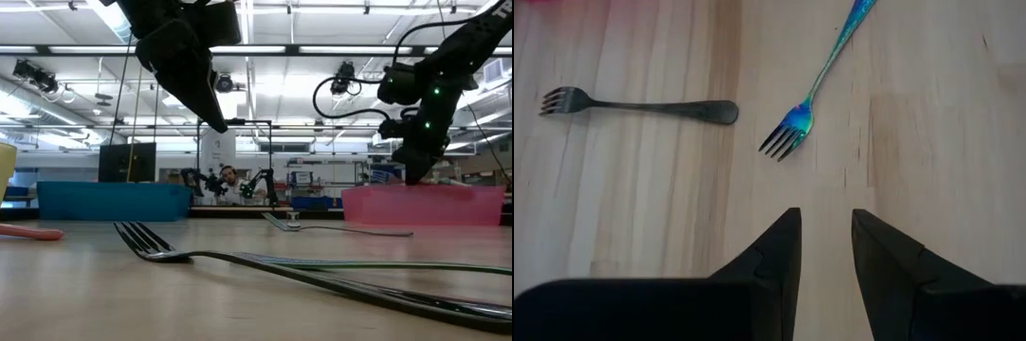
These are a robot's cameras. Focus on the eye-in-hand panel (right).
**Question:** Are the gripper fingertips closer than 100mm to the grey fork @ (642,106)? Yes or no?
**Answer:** no

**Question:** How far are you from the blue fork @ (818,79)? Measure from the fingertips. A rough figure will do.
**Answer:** 17cm

